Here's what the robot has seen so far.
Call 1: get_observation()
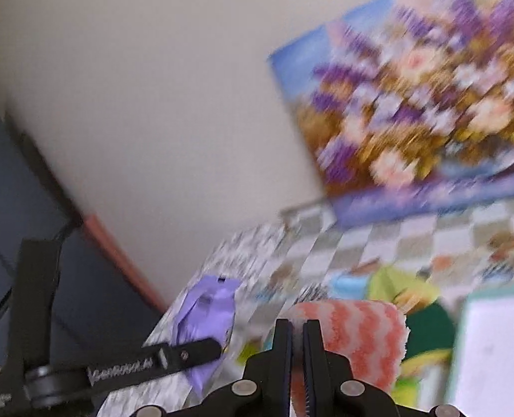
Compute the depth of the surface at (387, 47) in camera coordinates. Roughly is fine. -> 44 cm.
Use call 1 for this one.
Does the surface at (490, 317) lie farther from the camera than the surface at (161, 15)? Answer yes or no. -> No.
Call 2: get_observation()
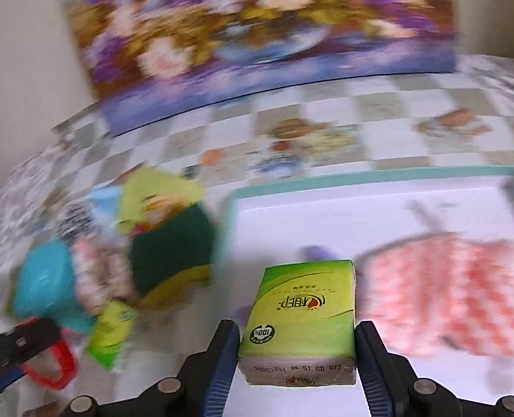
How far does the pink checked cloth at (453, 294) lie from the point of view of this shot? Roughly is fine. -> 17 cm.
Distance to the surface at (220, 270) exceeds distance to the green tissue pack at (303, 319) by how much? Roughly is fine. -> 14 cm.
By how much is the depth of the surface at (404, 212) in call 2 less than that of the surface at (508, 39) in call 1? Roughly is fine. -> 5 cm.
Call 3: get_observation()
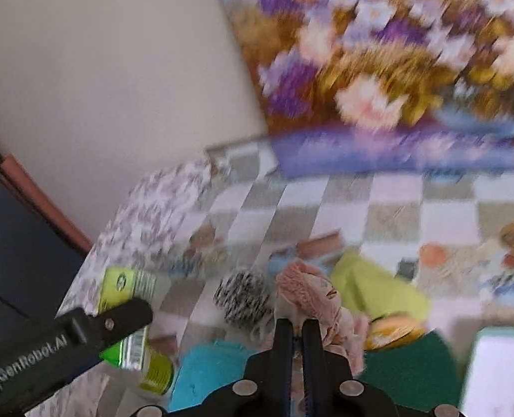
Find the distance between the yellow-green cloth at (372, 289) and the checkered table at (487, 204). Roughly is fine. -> 18 cm.
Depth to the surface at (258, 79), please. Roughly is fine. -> 40 cm.
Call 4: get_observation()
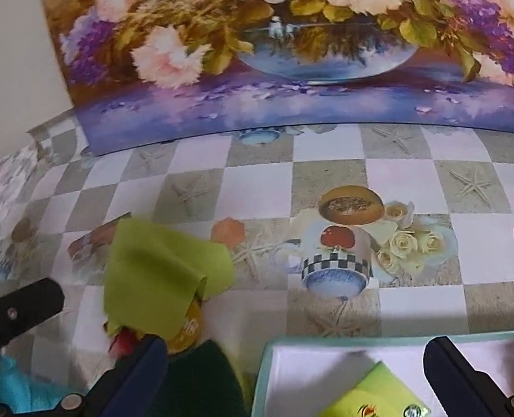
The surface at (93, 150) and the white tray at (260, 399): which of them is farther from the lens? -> The surface at (93, 150).
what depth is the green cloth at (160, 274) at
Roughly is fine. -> 21 cm.
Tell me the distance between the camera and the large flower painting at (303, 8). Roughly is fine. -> 24 cm.
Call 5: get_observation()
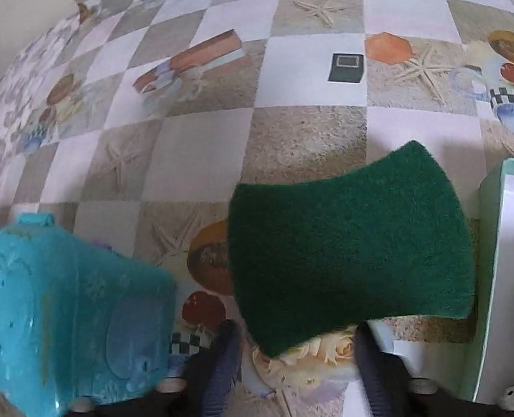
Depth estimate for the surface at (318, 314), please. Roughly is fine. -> 11 cm.
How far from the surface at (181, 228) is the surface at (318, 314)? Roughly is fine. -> 10 cm.
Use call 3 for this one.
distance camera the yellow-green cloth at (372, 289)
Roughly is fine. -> 24 cm.
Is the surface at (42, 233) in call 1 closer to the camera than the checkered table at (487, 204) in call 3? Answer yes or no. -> No.
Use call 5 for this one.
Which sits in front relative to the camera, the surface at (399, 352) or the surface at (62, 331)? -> The surface at (62, 331).
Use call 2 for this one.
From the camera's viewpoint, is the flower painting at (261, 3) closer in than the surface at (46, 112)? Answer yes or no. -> Yes.
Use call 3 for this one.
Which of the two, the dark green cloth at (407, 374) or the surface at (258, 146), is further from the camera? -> The surface at (258, 146).
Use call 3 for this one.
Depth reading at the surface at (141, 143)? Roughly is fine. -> 73 cm.
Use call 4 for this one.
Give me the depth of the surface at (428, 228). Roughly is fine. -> 22 cm.
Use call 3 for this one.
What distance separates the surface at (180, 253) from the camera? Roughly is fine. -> 48 cm.
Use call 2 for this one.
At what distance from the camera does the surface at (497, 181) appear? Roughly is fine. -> 24 cm.
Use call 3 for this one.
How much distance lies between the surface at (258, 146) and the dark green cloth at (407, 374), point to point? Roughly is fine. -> 42 cm.
